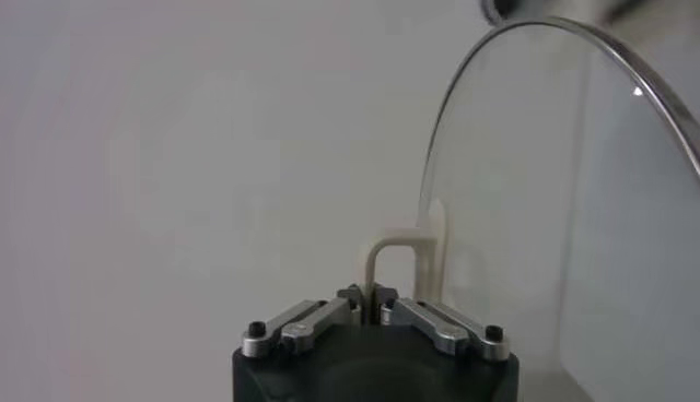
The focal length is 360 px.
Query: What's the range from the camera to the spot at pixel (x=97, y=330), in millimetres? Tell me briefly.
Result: The spot at pixel (x=97, y=330) sits 691 mm from the camera.
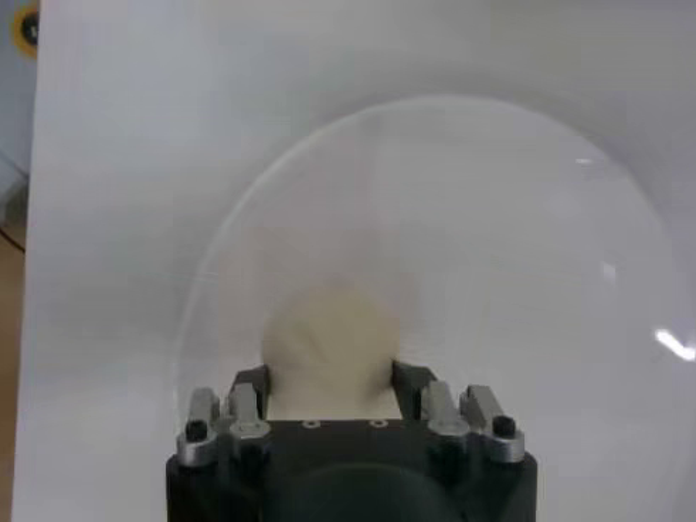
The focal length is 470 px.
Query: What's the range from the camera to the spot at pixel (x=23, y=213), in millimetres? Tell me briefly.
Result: The spot at pixel (x=23, y=213) sits 790 mm from the camera.
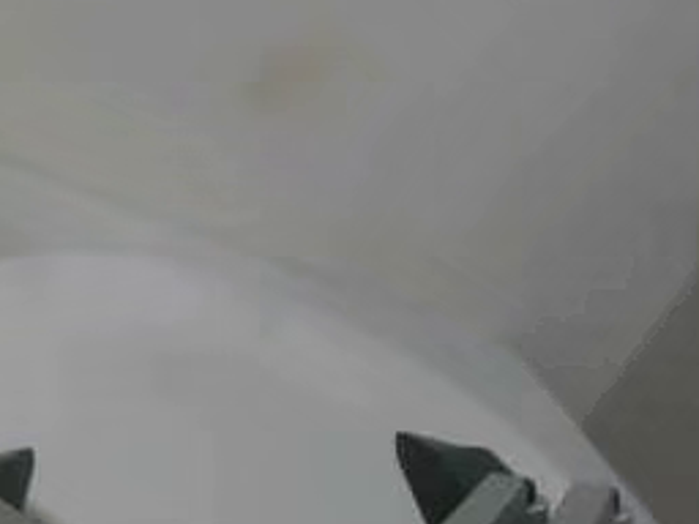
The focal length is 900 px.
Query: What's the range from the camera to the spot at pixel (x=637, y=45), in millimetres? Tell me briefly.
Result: The spot at pixel (x=637, y=45) sits 739 mm from the camera.
